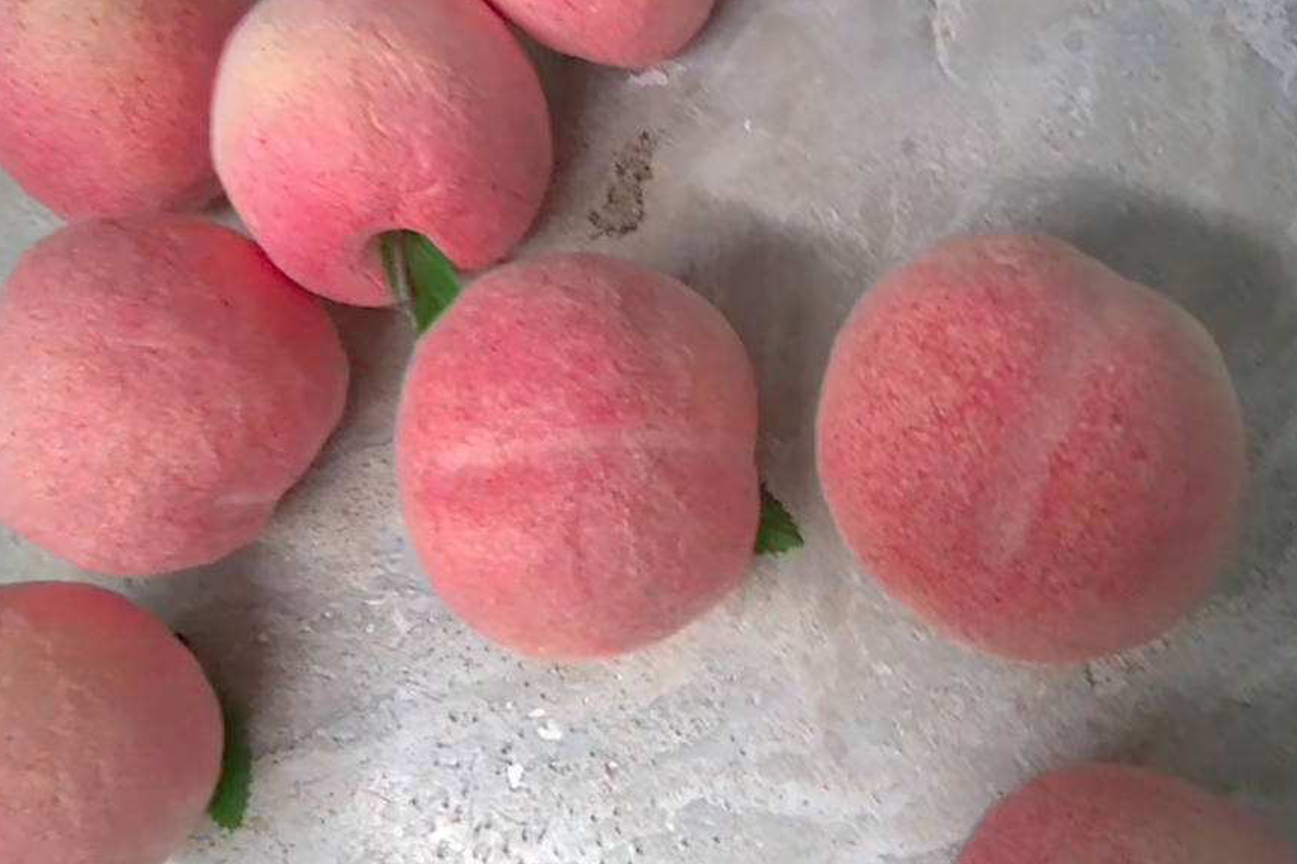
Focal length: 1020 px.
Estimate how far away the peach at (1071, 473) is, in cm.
17.0
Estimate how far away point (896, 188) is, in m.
0.250
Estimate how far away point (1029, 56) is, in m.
0.249
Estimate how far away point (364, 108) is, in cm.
21.6
